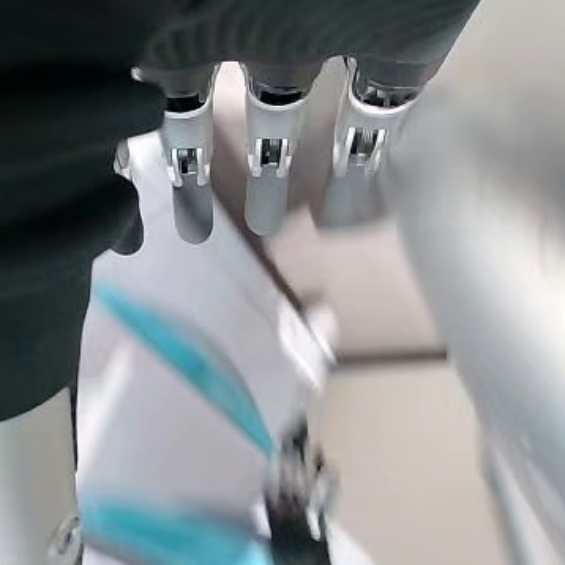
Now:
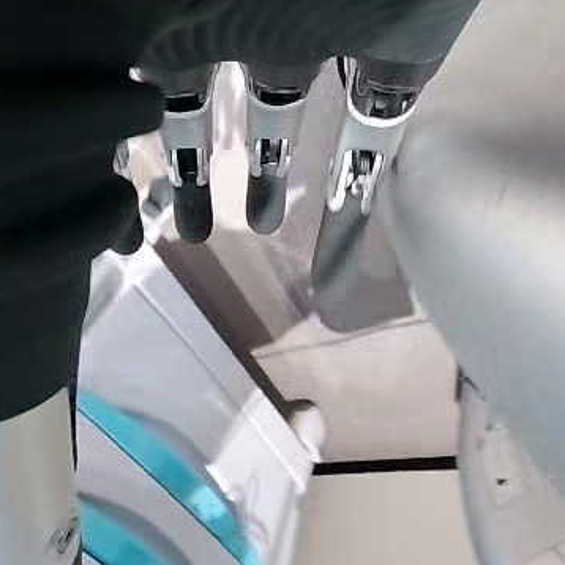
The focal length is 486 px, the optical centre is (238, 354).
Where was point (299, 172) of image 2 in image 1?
hidden
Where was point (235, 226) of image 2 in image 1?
hidden
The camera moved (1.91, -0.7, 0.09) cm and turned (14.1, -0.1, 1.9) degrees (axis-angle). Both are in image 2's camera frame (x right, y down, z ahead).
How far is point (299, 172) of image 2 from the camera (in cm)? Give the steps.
Same point in image 1: hidden, so can't triangulate
Estimated depth ≈ 78.3 cm
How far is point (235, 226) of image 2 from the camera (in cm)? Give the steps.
Same point in image 1: hidden, so can't triangulate
Estimated depth ≈ 87.3 cm
